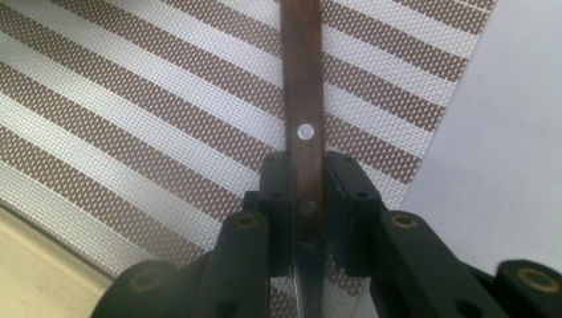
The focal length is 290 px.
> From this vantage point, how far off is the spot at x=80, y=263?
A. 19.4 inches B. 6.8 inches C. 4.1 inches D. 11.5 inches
C.
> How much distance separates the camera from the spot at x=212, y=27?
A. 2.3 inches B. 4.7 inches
B.
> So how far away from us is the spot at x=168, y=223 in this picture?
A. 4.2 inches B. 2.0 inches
A.
